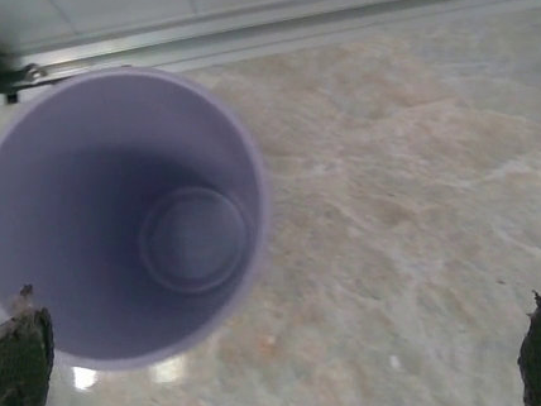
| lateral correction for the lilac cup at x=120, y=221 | left |
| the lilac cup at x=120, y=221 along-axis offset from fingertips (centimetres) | 13.2 |
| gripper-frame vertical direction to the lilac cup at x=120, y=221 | down |
